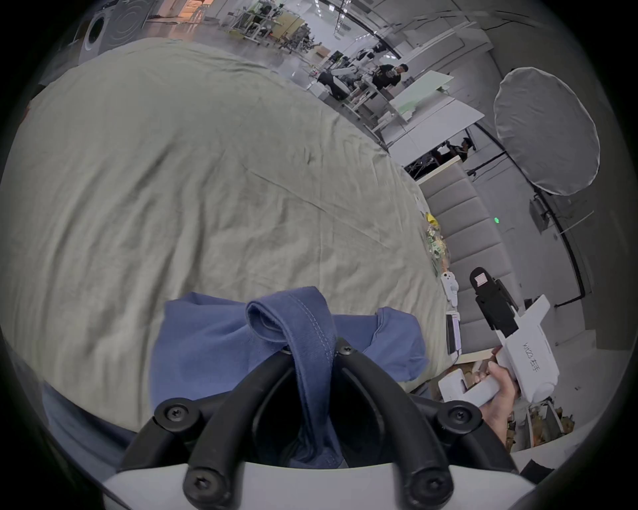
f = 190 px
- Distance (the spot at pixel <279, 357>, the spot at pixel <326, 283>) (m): 0.217
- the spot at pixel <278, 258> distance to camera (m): 0.261
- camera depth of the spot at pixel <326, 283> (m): 0.300
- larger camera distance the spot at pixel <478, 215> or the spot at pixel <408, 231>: spot at pixel <478, 215>
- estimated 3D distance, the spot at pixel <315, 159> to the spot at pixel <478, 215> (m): 0.944
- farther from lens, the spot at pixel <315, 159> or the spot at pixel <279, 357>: spot at pixel <315, 159>
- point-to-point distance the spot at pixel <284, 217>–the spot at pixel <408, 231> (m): 0.524
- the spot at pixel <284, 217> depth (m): 0.296
